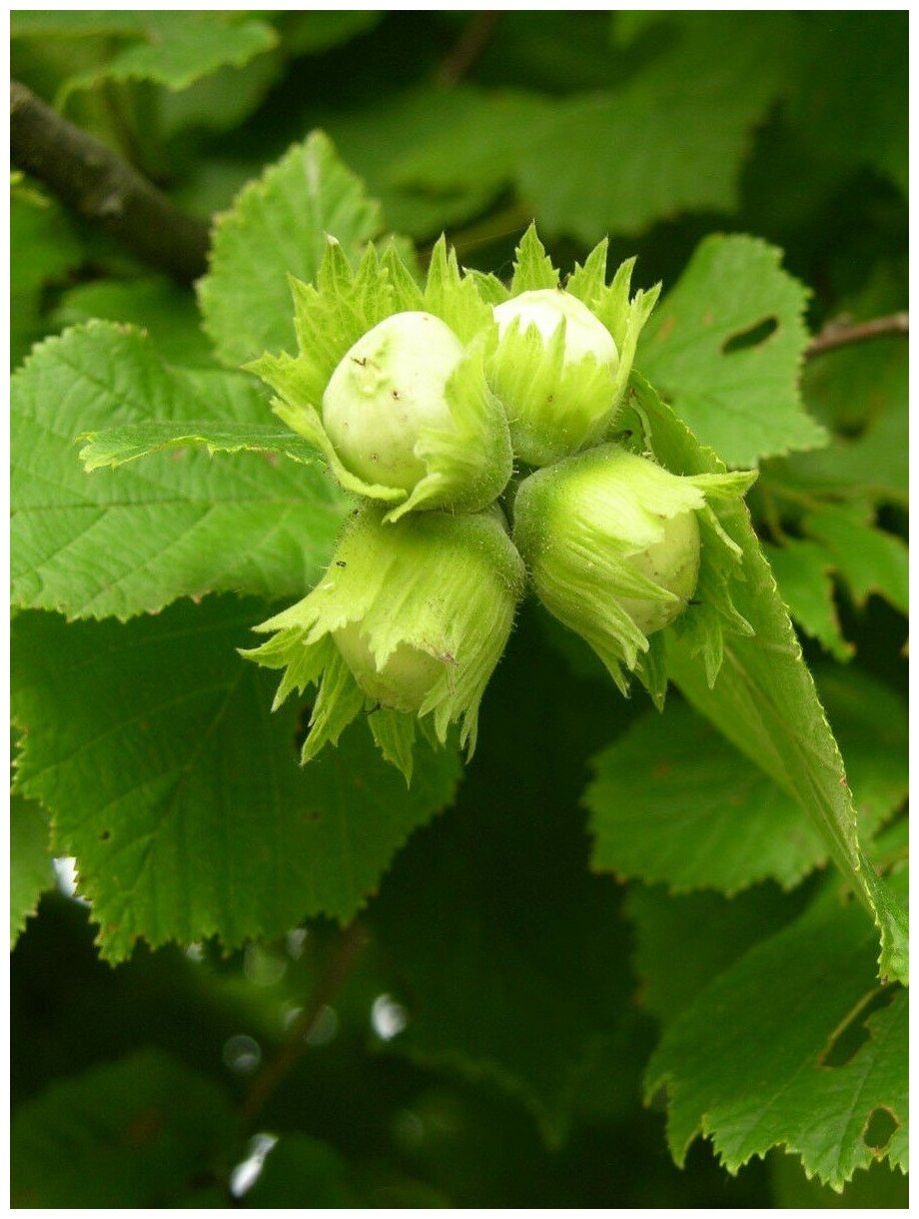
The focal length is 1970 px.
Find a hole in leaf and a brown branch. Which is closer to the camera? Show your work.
Hole in leaf: at (854, 1030), depth ≈ 26.4 cm
Brown branch: at (103, 188), depth ≈ 32.3 cm
Comparison: 26.4 < 32.3
Closer to the camera: hole in leaf
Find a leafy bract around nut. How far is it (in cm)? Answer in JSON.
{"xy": [395, 383], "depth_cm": 21.5}
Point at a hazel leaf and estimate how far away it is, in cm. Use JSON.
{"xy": [199, 781], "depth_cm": 27.9}
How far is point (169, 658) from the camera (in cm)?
27.8
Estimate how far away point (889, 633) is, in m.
0.343
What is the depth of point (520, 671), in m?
0.344
